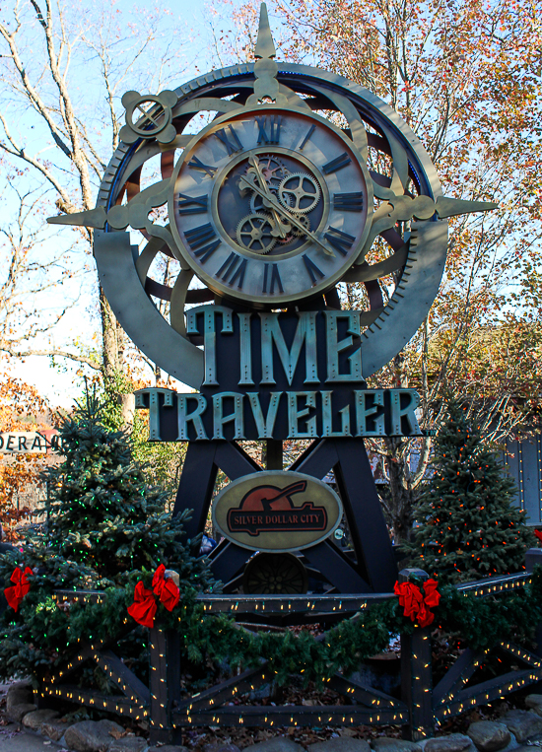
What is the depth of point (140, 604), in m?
4.484
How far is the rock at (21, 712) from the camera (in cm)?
514.1
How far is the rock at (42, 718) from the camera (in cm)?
496.9
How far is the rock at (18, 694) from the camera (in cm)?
534.4
